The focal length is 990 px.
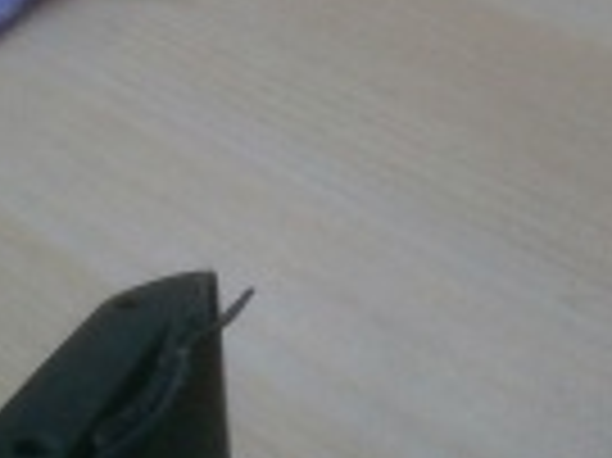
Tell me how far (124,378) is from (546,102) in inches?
4.33

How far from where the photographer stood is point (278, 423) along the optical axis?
0.14 m

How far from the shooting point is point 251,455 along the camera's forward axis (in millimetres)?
143

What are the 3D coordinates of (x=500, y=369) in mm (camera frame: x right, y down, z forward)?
(29, 21, 141)

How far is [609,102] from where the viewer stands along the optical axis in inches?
6.40

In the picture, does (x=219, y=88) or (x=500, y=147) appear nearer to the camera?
(x=500, y=147)

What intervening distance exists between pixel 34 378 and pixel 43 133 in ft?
0.38

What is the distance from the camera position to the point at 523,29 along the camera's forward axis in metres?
0.18

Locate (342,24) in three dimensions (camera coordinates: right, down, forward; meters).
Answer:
(0.007, -0.038, 0.186)

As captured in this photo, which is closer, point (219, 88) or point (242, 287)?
point (242, 287)

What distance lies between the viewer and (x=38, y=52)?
198mm

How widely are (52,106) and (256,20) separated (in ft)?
0.13

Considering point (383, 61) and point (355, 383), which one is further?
point (383, 61)

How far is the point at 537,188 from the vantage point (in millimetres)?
157

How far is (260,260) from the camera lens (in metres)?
0.16

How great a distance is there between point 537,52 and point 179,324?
108 millimetres

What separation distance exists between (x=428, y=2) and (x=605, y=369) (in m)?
0.08

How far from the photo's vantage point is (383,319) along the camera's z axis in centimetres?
15.0

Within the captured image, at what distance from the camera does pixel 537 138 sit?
0.16 m

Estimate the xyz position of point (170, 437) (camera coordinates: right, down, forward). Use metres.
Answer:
(-0.010, 0.016, 0.078)
